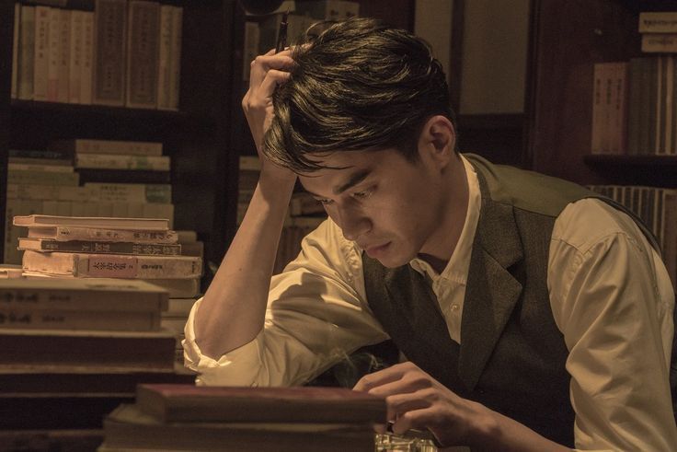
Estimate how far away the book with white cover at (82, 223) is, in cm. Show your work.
Edge pixels: (12, 220), (170, 224)
Real size ≈ 24.0 cm
Size in the image = √((170 - 12)² + (224 - 220)²) = 158 px
Focal length ≈ 970 px
Depth = focal length · real size / size in the image = 970 · 24.0 / 158 = 147.3 cm
